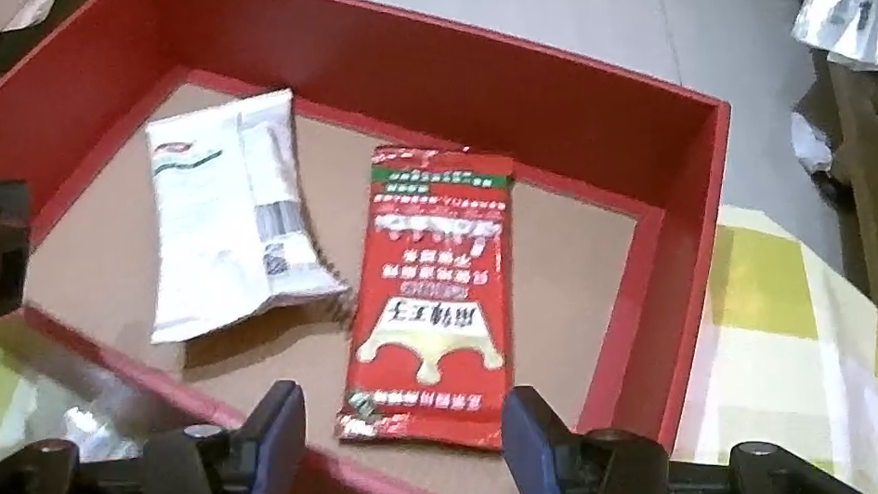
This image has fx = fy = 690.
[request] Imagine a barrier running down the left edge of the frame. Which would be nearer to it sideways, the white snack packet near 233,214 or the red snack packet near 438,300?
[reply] the white snack packet
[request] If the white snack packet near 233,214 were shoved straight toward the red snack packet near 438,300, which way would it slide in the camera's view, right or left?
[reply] right
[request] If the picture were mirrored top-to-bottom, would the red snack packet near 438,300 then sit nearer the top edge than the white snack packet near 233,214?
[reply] yes
